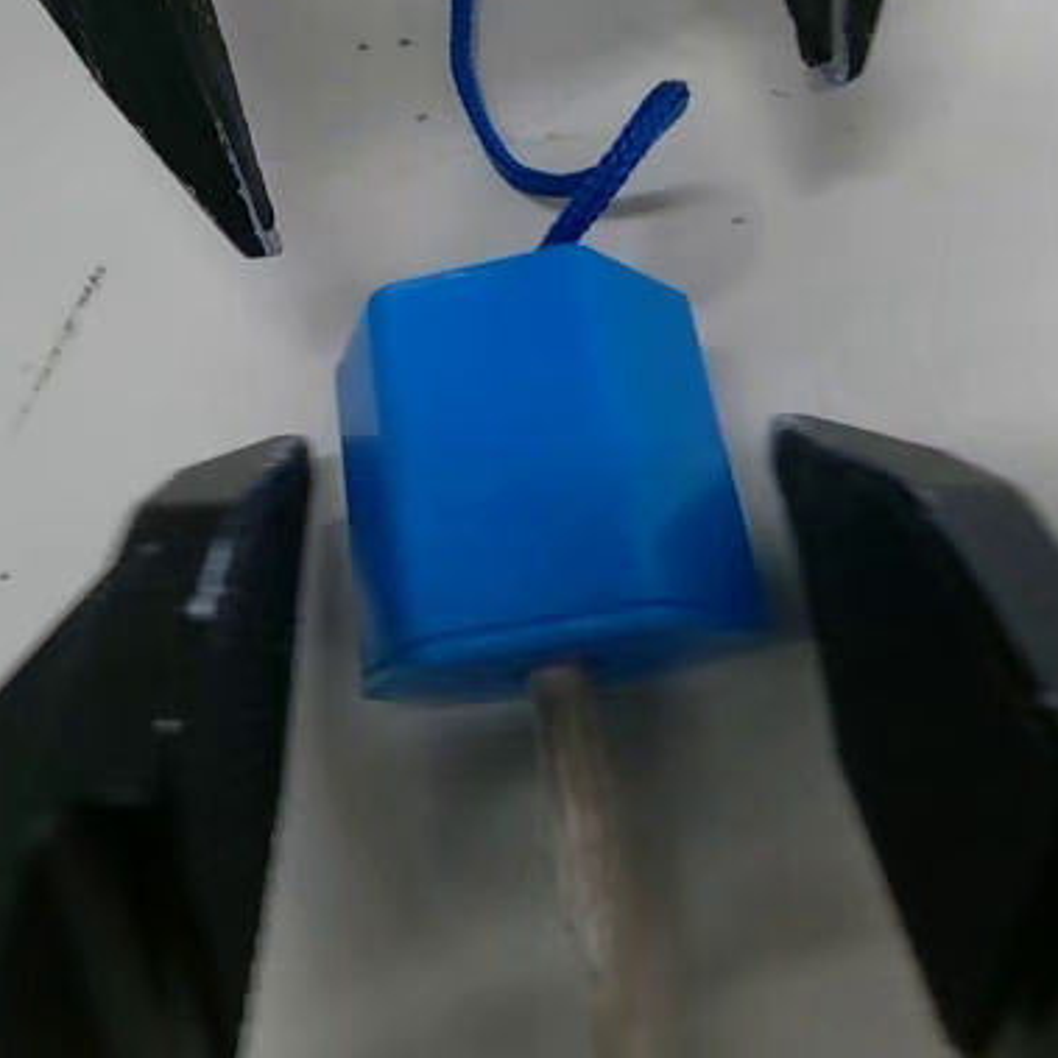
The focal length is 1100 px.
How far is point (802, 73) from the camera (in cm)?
11.5
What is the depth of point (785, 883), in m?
0.09
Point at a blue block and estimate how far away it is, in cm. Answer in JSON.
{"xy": [542, 501], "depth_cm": 8.5}
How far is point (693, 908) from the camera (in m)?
0.09
